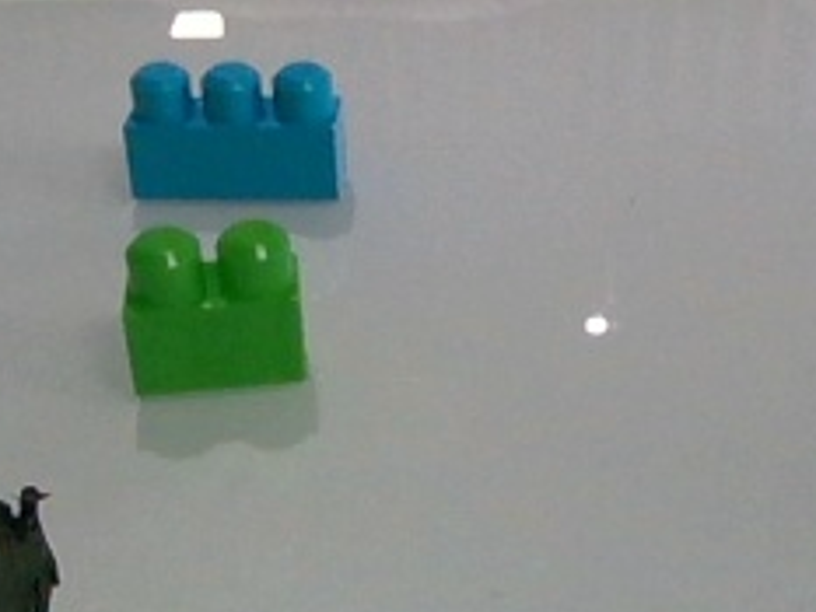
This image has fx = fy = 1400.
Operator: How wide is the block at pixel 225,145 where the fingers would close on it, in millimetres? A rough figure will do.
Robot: Somewhere near 61mm.
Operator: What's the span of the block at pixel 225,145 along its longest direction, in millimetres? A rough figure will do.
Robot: About 96mm, I think.
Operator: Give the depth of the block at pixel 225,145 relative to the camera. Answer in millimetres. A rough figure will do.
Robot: About 622mm.
